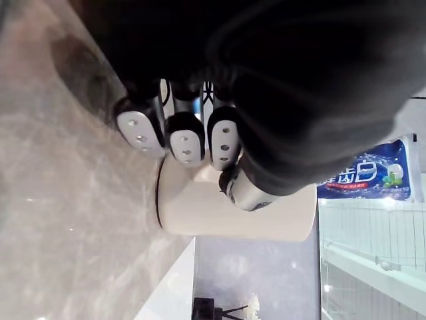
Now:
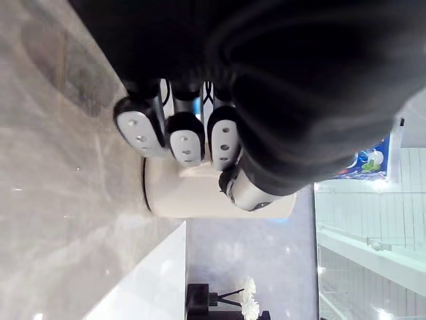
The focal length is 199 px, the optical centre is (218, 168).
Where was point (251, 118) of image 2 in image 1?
on the gripper
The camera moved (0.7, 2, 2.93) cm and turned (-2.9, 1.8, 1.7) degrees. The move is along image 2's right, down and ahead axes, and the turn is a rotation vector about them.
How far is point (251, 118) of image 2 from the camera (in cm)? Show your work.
In image 1: it moves with the camera, so can't triangulate
Depth by eye ≈ 6.3 cm
